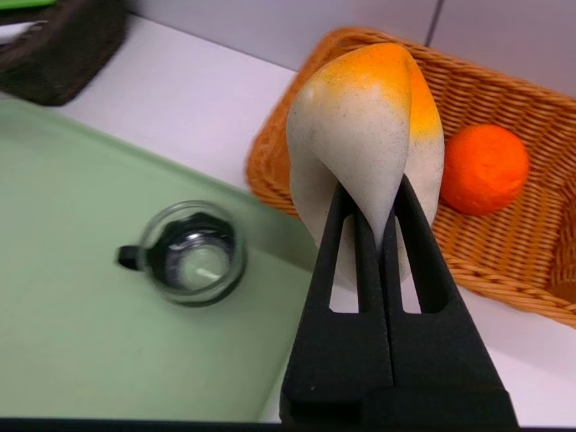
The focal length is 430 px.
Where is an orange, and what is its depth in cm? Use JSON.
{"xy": [482, 169], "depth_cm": 33.2}
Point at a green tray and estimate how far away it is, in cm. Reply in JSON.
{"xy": [37, 327], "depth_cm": 33.1}
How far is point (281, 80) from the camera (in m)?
0.479
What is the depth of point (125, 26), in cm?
47.3
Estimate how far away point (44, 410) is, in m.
0.303
